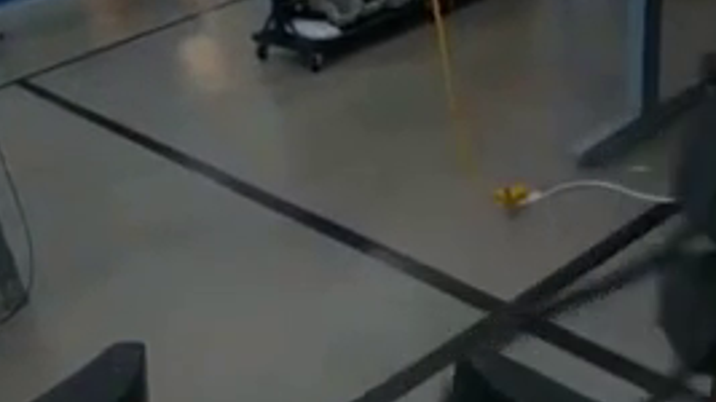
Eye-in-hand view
Input: Distance from pixel 419,191 to pixel 218,245, in m?
Output: 0.72 m.
Input: Between pixel 588,38 and pixel 183,4, which is further from where the shot was taken?
Output: Pixel 183,4.
Input: Can you see whether pixel 218,245 or pixel 175,71 is farther from the camera?
Output: Pixel 175,71.
Input: What depth does the camera see pixel 414,223 at, in m?
Output: 2.89 m.
Input: Pixel 419,191 is how far from the camera, in m?
Output: 3.08 m.
Input: Depth of pixel 156,247 from the viewer, in m?
Output: 2.94 m.
Input: how far pixel 183,4 from pixel 175,71
I need it in m.
Output: 1.23 m.
